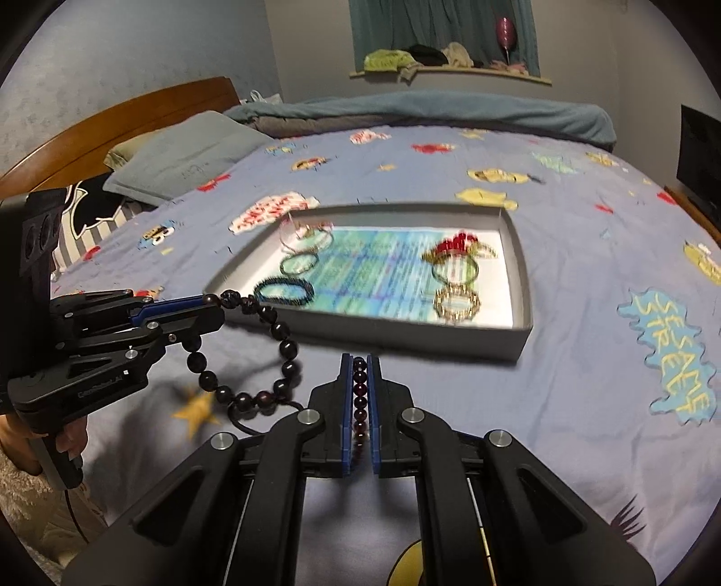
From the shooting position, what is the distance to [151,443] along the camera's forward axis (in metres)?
0.161

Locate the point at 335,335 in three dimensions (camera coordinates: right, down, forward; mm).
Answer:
(-17, 31, 213)

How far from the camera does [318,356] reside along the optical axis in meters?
0.211

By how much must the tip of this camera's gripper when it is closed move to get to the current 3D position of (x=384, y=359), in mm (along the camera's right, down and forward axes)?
(19, 10, 67)

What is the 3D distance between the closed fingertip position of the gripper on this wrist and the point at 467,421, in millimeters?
79

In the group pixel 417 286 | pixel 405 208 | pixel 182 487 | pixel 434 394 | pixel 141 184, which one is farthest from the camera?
pixel 141 184

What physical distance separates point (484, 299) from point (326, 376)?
14.6 centimetres

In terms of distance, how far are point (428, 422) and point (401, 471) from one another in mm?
17

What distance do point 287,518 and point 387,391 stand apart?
58 mm

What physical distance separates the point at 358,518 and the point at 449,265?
23.4 cm

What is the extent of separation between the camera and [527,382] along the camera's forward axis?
15.6cm

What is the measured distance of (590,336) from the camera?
165mm

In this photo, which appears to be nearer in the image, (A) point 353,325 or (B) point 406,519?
(B) point 406,519

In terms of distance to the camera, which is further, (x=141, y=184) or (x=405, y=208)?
(x=141, y=184)

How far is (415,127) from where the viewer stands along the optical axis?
3.079ft

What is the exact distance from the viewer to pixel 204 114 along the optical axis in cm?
97.9

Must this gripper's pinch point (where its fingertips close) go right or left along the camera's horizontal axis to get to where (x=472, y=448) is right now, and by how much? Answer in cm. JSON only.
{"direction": "right", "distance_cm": 3.4}

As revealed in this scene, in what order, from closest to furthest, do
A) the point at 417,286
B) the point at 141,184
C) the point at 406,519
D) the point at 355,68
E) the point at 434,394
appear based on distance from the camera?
the point at 406,519
the point at 434,394
the point at 417,286
the point at 141,184
the point at 355,68

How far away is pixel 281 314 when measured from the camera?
0.217 meters

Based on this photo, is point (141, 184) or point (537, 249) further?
point (141, 184)

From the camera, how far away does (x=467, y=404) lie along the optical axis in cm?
15.6

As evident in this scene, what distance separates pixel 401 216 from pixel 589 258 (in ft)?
0.786

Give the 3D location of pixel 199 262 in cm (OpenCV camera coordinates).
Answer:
(-24.3, -5.1, 37.7)

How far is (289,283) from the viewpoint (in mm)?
292

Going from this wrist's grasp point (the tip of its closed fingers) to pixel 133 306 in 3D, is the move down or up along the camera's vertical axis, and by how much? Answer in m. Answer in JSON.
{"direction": "up", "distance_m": 0.029}

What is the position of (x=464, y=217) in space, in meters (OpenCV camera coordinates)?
(0.127, -0.092, 0.303)

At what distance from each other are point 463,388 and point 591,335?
0.126m
